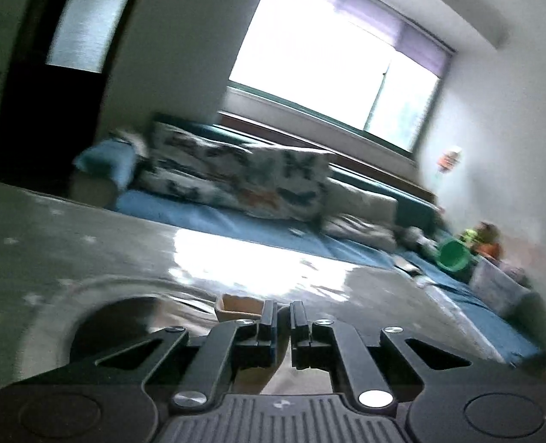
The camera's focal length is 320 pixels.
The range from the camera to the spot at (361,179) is seven feet.
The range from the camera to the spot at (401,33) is nine feet.
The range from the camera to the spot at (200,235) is two feet.
